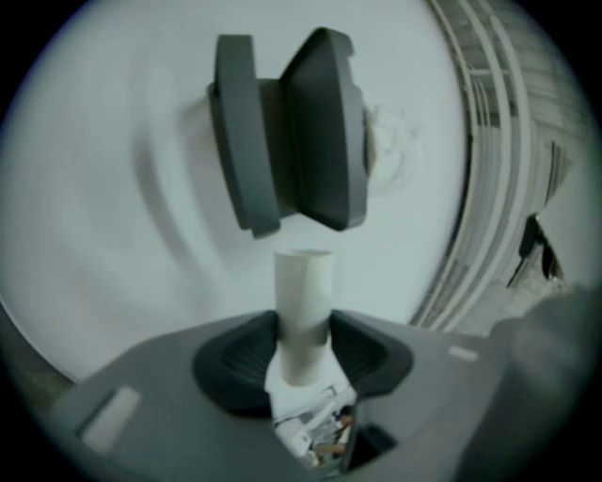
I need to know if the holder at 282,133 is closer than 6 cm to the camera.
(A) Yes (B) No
B
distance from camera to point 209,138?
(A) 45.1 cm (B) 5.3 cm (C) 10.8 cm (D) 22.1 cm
C
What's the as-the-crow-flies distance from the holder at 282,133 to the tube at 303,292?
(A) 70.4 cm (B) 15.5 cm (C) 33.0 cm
B
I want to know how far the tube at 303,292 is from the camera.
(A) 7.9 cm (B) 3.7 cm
A
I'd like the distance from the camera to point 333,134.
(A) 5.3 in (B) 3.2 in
B
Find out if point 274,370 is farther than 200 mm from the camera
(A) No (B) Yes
B
